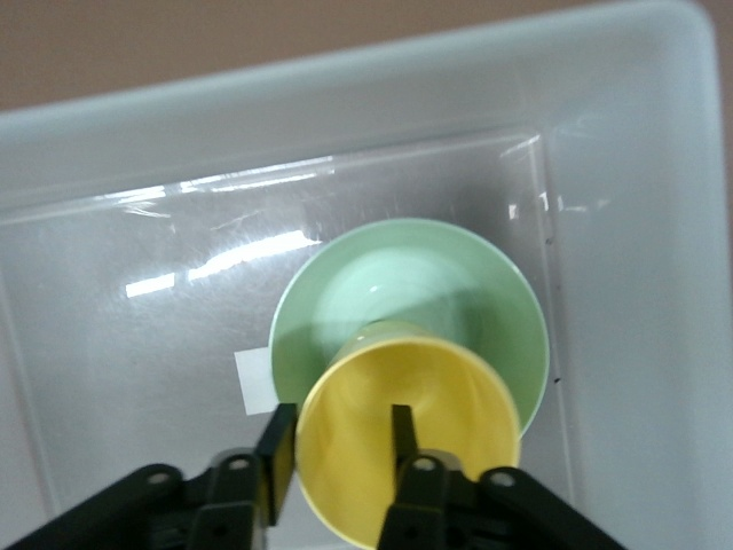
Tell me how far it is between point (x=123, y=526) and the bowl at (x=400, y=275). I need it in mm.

Best guess: 159 millimeters.

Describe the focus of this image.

Slightly soft and blurry.

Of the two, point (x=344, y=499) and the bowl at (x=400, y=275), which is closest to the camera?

The closer one is point (x=344, y=499).

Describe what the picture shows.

A black gripper is at a yellow cup over a light green bowl inside a translucent plastic bin.

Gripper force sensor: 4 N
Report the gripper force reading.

4 N

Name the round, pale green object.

It is a bowl.

